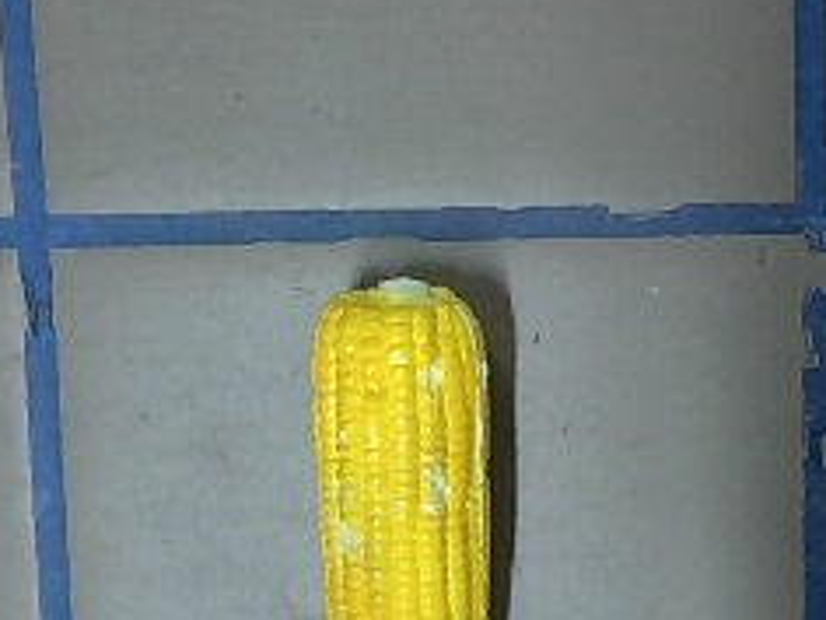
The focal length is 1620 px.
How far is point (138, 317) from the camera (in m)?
0.49
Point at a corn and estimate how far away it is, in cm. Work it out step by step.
Position in the image: (393, 348)
Edge pixels: (326, 587), (487, 583)
Apparent size = √((487 − 326)² + (587 − 583)²) = 161 px
Actual size ≈ 4.6 cm
Distance = focal length × actual size / apparent size = 1620 × 4.6 / 161 = 46.3 cm
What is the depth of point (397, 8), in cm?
48.1
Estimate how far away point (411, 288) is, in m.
0.47
